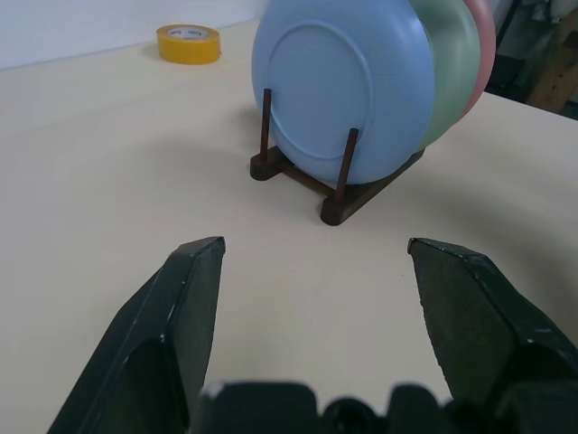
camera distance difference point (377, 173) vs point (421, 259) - 20.9cm.
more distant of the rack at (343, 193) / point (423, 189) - Point (423, 189).
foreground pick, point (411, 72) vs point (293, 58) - Point (411, 72).
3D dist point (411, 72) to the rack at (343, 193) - 12.2cm.
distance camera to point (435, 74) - 26.3cm.
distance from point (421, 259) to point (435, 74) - 21.5cm.
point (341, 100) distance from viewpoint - 28.0cm.
